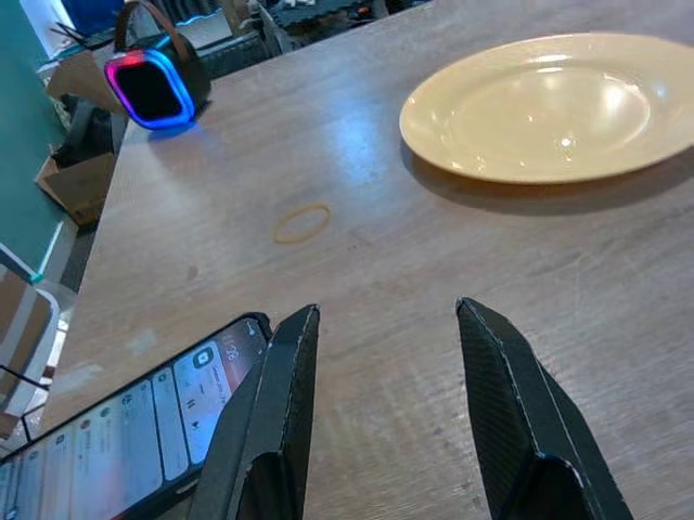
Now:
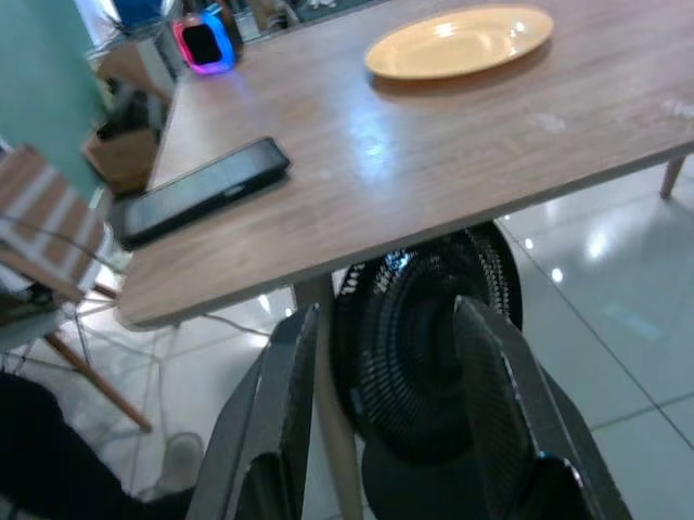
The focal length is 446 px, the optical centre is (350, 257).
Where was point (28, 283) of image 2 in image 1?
out of view
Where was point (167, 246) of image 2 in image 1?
out of view
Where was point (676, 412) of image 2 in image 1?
out of view
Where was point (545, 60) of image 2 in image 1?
out of view
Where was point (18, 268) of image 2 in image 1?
out of view
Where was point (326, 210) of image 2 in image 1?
out of view
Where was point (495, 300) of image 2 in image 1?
hidden
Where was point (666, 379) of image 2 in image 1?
out of view
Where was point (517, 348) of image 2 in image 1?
on the gripper
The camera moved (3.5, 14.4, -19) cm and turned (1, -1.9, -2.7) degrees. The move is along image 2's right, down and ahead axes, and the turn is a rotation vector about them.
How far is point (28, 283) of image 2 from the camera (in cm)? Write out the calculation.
Same point in image 1: out of view, so can't triangulate
Estimated depth ~ 78.2 cm
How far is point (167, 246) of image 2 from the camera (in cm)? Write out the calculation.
Same point in image 1: out of view, so can't triangulate
Estimated depth ~ 35.0 cm
